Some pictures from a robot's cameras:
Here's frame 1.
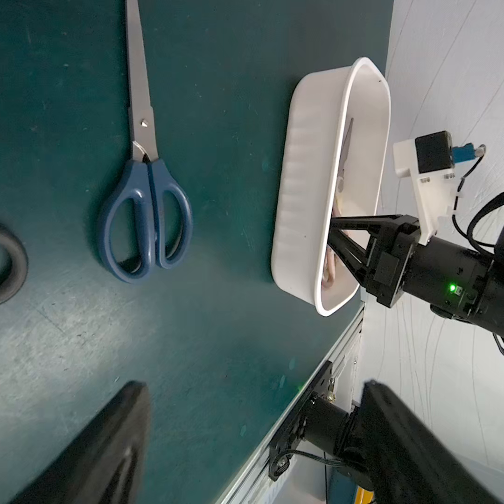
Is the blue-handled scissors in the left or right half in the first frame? left
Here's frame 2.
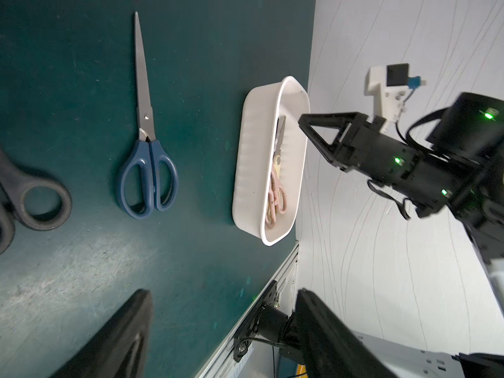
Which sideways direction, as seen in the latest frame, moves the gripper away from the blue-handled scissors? right
